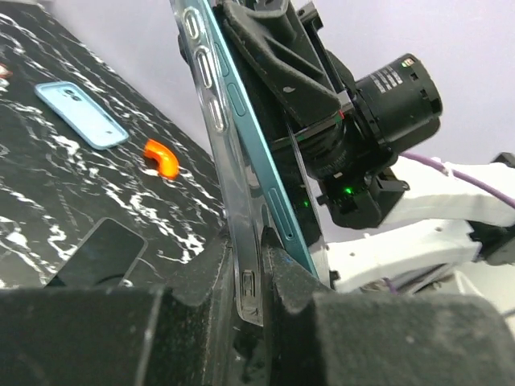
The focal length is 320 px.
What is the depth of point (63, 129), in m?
0.510
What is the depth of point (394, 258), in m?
0.419
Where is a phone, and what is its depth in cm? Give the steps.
Position in the image: (90, 121)
Edge pixels: (49, 83), (115, 145)
Size in the image = √((115 − 49)² + (145 − 83)²) = 91 px
Real size ≈ 16.3 cm
Depth = focal length × real size ÷ size in the image = 320 × 16.3 ÷ 91 = 57.3 cm
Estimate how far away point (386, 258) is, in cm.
42.2
